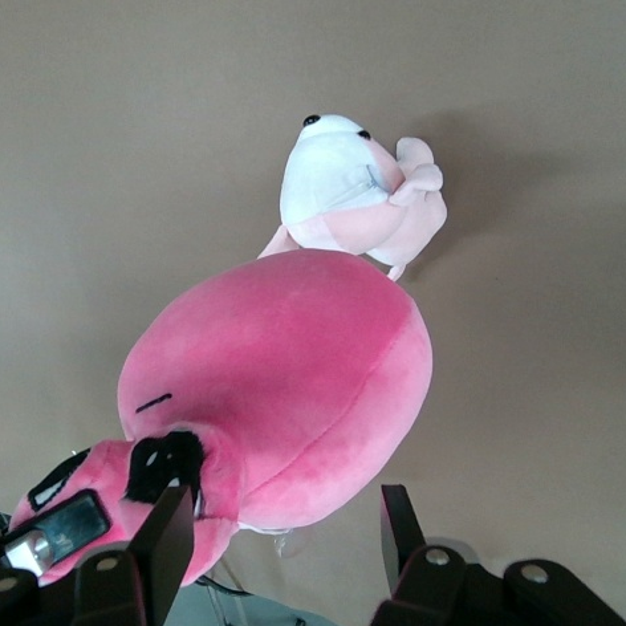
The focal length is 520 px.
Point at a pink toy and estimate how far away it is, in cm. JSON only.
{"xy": [272, 387], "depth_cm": 19.1}
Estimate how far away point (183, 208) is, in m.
0.652
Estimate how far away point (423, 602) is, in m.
0.095
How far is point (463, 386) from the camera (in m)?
0.588
